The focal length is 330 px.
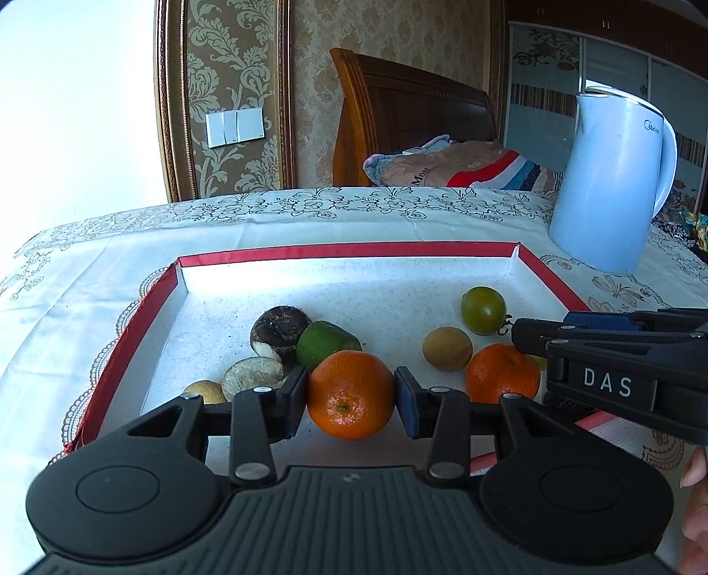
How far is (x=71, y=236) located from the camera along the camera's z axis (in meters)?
0.406

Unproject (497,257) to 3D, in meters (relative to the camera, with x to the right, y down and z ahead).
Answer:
(0.140, -0.036, 0.293)

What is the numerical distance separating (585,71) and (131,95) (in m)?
3.687

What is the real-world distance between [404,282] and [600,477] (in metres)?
0.241

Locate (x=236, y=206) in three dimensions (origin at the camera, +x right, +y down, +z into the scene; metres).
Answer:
(-0.172, -0.134, 0.468)

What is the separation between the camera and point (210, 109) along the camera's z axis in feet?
2.214

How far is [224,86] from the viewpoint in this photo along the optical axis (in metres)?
0.674

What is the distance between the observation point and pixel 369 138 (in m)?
1.054

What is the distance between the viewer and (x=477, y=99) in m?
1.927

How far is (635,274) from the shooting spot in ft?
1.075

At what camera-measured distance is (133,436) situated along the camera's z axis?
6.2 centimetres

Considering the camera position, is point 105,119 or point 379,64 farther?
point 379,64

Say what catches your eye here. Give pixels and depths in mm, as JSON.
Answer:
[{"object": "red-rimmed white tray", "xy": [345, 250], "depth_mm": 274}, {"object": "pale blue kettle", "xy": [615, 186], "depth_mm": 290}, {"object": "tan longan", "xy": [447, 348], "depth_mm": 192}, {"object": "orange", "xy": [351, 394], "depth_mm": 128}]

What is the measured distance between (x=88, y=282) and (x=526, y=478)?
0.405 meters

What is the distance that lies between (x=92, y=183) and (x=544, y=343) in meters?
0.857

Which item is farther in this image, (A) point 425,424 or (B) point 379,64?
(B) point 379,64

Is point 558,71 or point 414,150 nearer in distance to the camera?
point 414,150

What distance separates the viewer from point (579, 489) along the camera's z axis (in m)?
0.046
